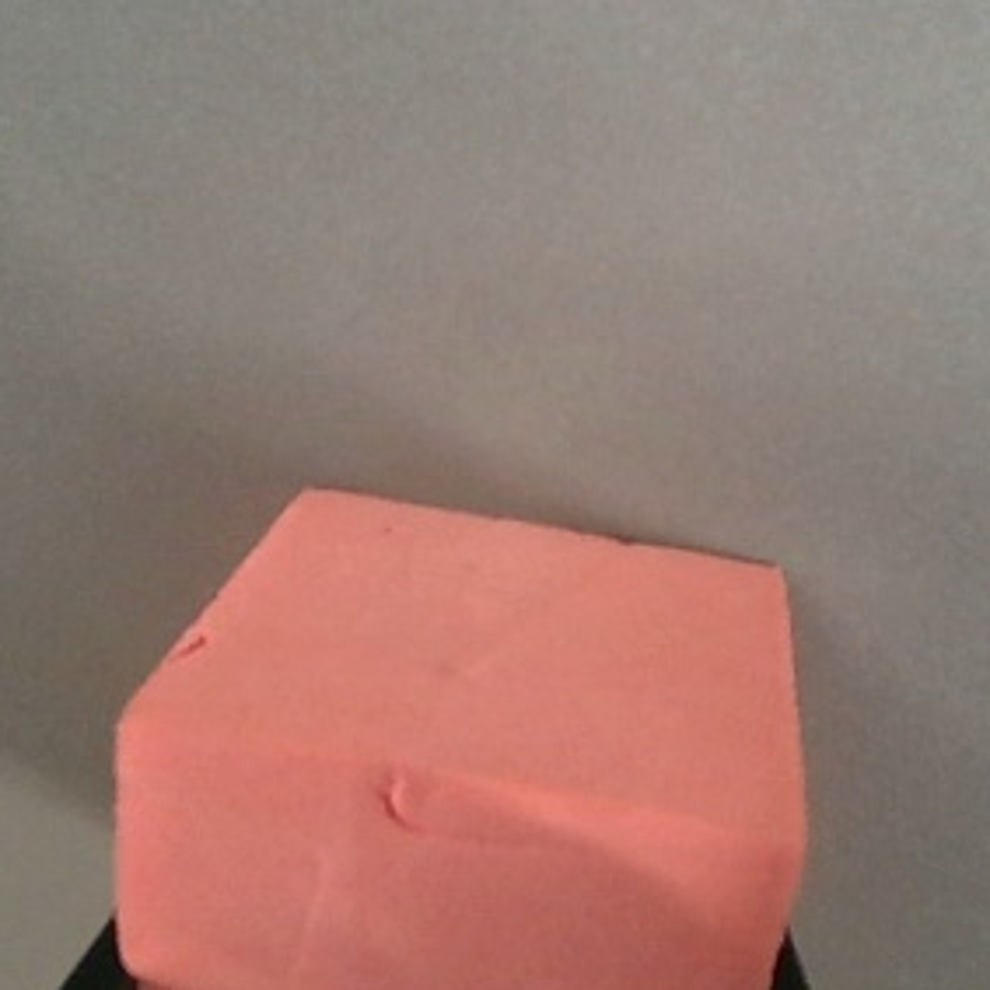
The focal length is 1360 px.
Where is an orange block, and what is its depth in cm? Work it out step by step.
Pixel: (467, 771)
Endpoints: (121, 829), (779, 943)
Span in pixels = √((779 - 121)² + (943 - 829)²) = 668 px
Physical span ≈ 5.8 cm
Depth = focal length · physical span / span in pixels = 1360 · 5.8 / 668 = 11.8 cm
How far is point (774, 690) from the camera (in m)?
0.135
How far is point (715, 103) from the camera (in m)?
0.150
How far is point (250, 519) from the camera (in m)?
0.175
